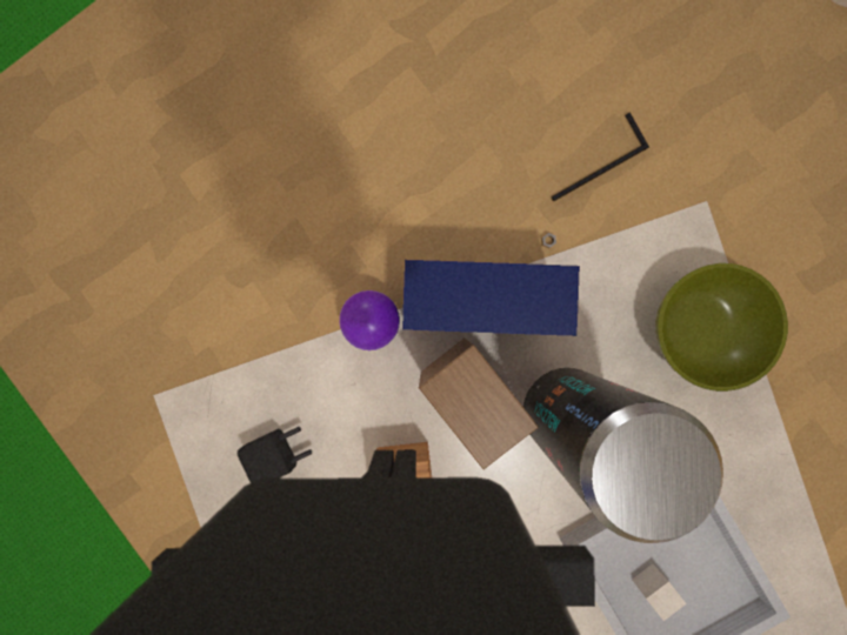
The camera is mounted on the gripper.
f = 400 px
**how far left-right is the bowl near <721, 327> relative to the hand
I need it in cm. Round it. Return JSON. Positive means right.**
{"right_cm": 23}

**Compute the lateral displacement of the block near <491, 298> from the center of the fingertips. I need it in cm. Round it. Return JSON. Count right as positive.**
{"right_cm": 5}

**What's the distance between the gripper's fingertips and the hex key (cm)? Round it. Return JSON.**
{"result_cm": 27}

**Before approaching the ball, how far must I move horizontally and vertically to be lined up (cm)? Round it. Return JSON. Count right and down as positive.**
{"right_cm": -2, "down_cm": -5}

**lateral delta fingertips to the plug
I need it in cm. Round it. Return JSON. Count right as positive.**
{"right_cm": -10}

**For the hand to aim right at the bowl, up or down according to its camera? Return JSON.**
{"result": "up"}

